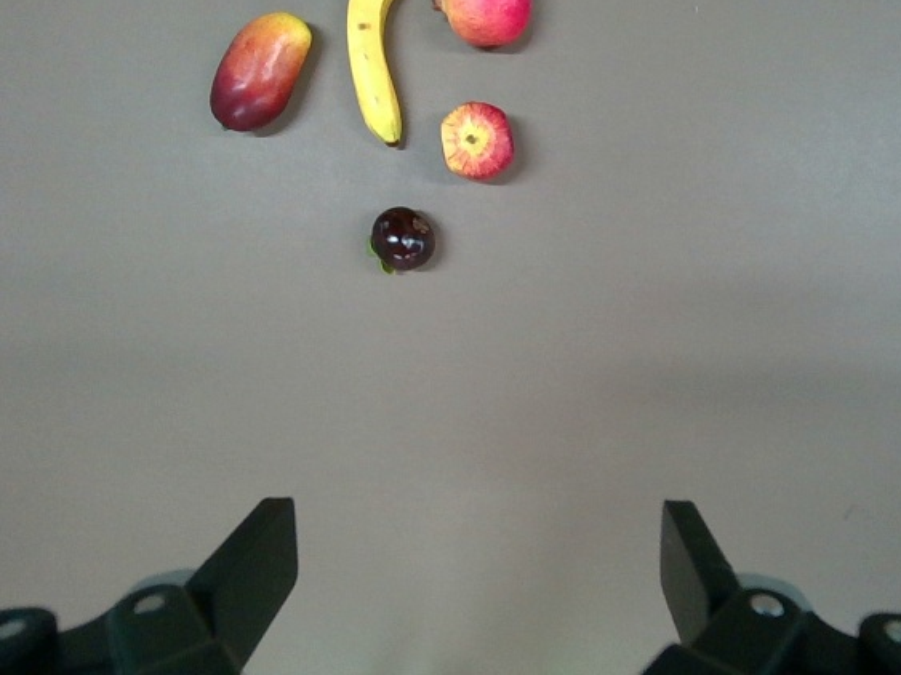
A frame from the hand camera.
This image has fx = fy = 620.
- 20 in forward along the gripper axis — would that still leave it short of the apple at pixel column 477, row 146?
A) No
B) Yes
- A
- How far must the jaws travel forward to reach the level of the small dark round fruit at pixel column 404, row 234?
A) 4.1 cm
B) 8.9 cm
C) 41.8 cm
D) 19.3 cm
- C
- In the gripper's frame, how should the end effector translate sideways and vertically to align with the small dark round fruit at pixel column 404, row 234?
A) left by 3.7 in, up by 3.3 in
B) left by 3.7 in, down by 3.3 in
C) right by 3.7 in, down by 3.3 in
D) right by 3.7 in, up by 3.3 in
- A
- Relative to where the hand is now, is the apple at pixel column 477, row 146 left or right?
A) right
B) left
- B
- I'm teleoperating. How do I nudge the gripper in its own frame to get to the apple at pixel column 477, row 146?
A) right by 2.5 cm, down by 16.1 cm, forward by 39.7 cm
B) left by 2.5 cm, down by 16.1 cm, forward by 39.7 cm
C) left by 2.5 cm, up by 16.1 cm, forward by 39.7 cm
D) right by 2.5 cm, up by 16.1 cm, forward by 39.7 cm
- C
